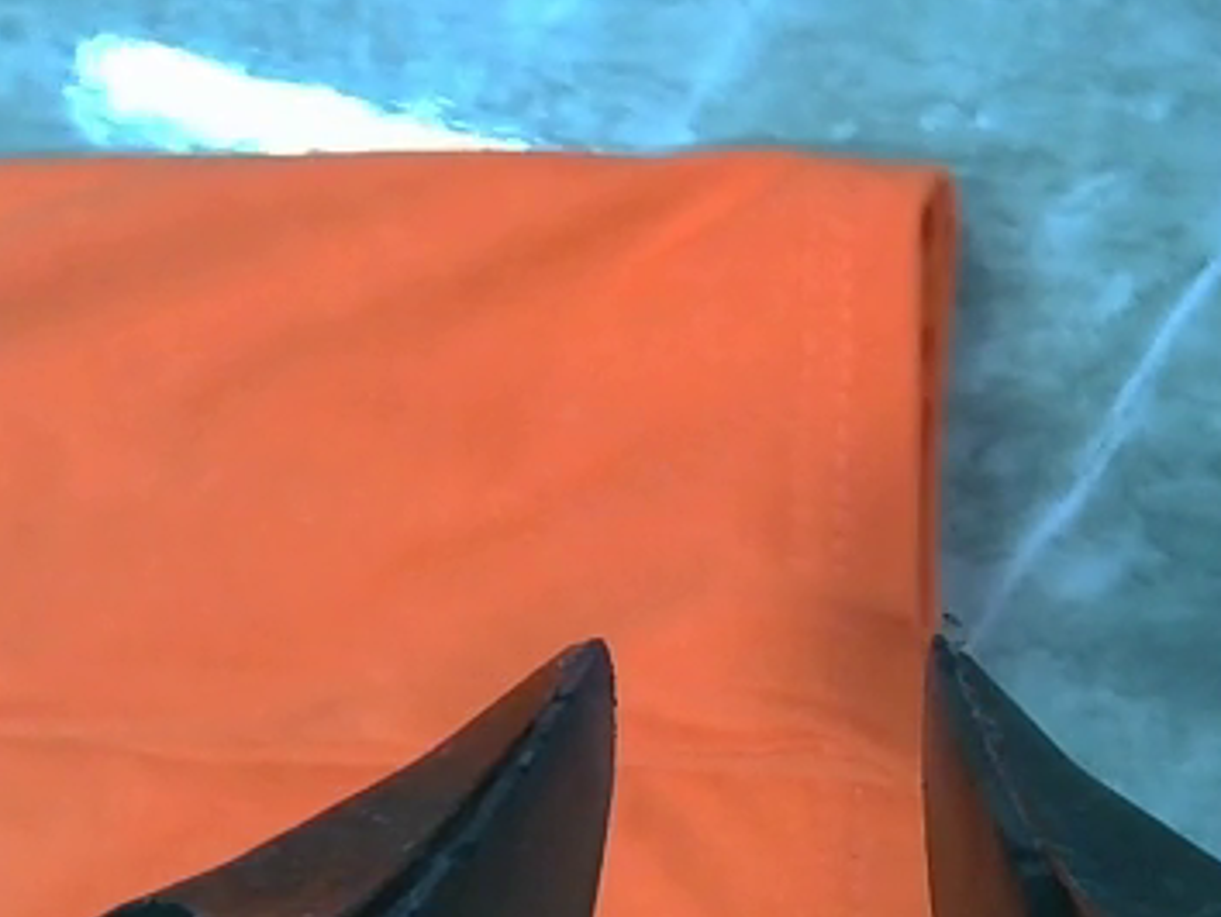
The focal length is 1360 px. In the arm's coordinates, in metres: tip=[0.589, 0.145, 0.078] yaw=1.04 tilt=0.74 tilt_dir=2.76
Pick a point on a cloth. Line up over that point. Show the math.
Cloth: at (129, 498)
Spot straight below the gripper: (811, 607)
Error right in the picture ≈ -0.107 m
Error up in the picture ≈ 0.013 m
Picture right, in the arm's axes = (cos(yaw), sin(yaw)) = (cos(1.04), sin(1.04)) = (0.506, 0.862)
Picture up, in the arm's axes = (-sin(yaw), cos(yaw)) = (-0.862, 0.506)
Move = error right × picture right + error up × picture up = -0.107 × (0.506, 0.862) + 0.013 × (-0.862, 0.506) = (-0.065, -0.086) m
Goal = tip + move = (0.589, 0.145) + (-0.065, -0.086) = (0.524, 0.059) m
Distance to move = √((-0.065)² + (-0.086)²) = 0.108 m
Lined up before moving (within 0.02 m)? 0.108 ≥ 0.02, so no
